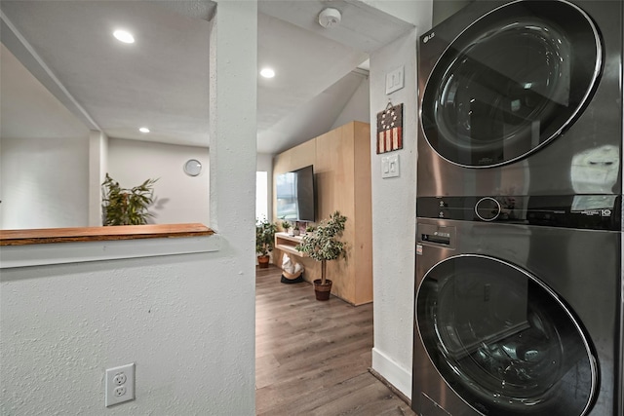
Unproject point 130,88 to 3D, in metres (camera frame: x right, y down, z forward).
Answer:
(-1.68, -1.11, 2.49)

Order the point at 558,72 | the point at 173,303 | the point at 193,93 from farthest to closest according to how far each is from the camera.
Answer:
the point at 193,93
the point at 173,303
the point at 558,72

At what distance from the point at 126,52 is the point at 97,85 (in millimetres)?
823

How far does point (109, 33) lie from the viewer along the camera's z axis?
168 cm

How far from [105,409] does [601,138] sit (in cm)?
178

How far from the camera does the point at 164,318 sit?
39.6 inches

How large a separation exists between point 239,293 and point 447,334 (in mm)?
906

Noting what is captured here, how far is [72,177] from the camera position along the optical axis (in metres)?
4.06

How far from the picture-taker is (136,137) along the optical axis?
14.2ft

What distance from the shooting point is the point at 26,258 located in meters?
0.82

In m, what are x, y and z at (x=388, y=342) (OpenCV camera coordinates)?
(0.47, 0.82, 1.64)

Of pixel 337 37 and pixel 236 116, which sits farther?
pixel 337 37

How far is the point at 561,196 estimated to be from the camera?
824 millimetres

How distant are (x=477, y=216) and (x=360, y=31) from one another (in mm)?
1184

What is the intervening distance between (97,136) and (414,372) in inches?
184

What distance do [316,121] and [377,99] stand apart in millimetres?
2606

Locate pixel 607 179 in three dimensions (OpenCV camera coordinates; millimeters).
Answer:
(813, -78, 739)

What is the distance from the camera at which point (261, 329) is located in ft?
7.72

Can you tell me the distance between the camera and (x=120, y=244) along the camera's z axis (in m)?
0.93

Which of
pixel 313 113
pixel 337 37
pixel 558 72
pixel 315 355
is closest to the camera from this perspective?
pixel 558 72

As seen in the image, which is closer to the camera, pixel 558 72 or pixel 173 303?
pixel 558 72

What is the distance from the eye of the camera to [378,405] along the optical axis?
1447 millimetres
